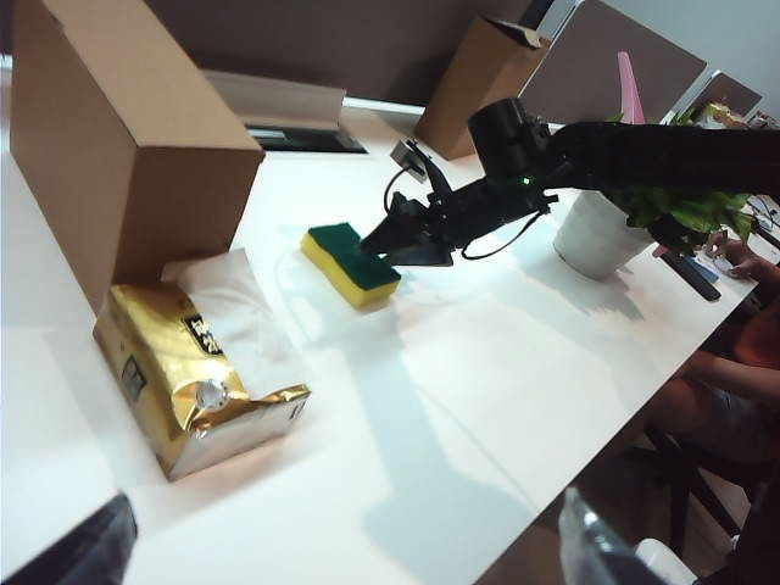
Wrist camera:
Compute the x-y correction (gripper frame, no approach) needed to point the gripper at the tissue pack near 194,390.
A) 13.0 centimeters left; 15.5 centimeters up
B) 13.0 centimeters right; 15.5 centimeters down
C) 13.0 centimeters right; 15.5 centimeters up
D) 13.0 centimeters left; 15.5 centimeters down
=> D) 13.0 centimeters left; 15.5 centimeters down
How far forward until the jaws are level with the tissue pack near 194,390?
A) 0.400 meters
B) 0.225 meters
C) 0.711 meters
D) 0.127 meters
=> B) 0.225 meters
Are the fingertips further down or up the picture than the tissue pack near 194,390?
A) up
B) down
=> B) down
